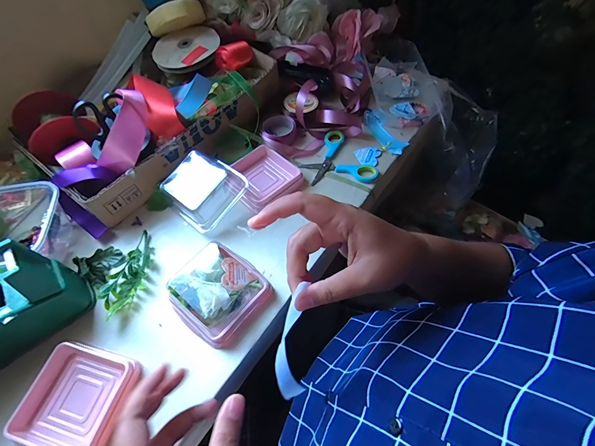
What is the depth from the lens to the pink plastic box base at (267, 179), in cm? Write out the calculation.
Edge pixels: (241, 200), (299, 168)
Actual size across the view ~ 9.8 cm
Size in pixels = sqrt((299 - 241)**2 + (200 - 168)**2) = 66 px
Focal length ~ 300 px
Distance = focal length * actual size / size in pixels = 300 * 9.8 / 66 = 44.5 cm
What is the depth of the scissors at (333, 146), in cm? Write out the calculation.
Edge pixels: (327, 132), (373, 182)
Actual size across the view ~ 10.5 cm
Size in pixels = sqrt((373 - 327)**2 + (182 - 132)**2) = 68 px
Distance = focal length * actual size / size in pixels = 300 * 10.5 / 68 = 46.3 cm
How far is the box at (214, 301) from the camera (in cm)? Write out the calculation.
Edge pixels: (248, 261), (187, 326)
Actual size across the view ~ 10.1 cm
Size in pixels = sqrt((248 - 187)**2 + (326 - 261)**2) = 89 px
Distance = focal length * actual size / size in pixels = 300 * 10.1 / 89 = 34.0 cm
